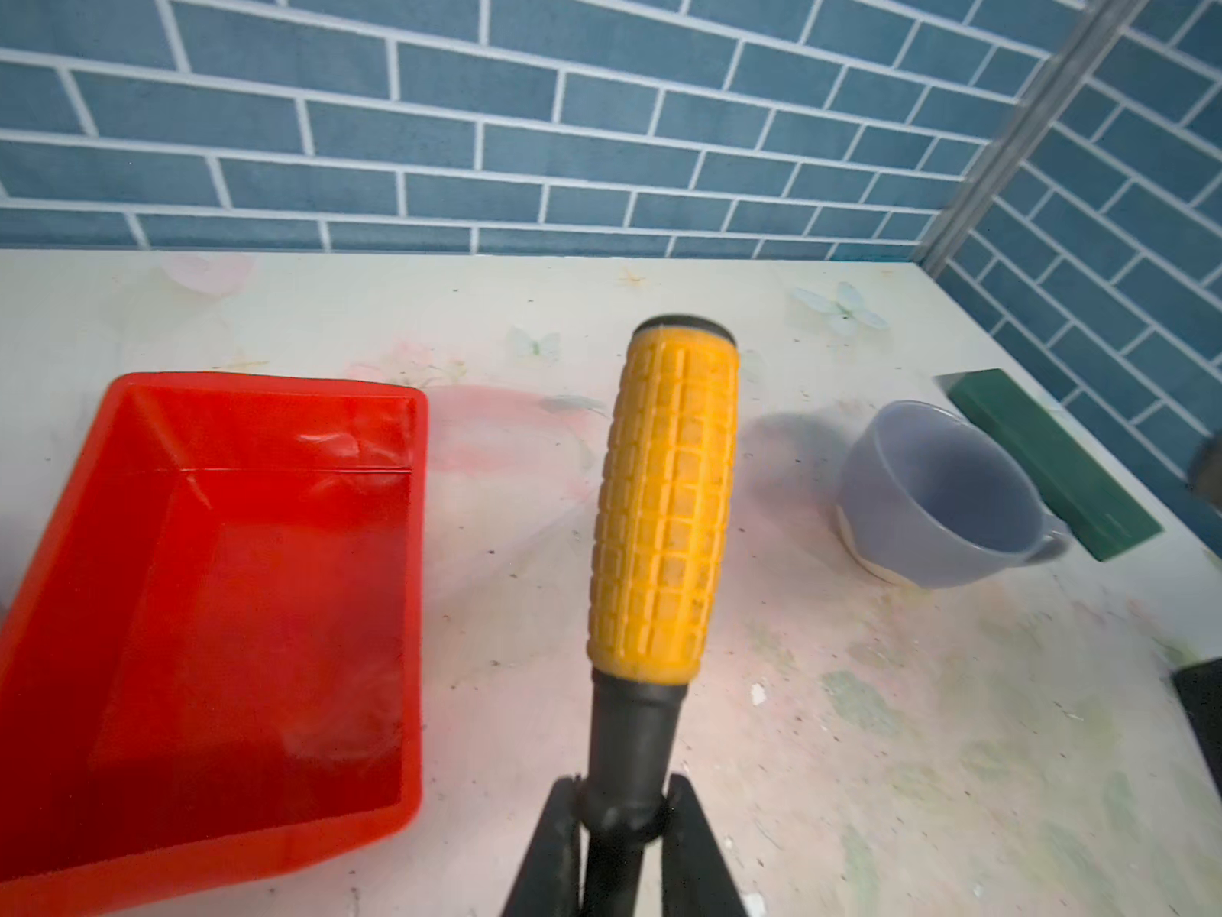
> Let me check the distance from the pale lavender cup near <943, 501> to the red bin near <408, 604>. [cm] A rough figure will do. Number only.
36
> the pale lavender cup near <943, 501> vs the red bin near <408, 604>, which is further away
pale lavender cup
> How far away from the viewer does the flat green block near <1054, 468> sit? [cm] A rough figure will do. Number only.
47
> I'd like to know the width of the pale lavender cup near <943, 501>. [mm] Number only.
124
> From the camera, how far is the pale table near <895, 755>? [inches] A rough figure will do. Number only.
12
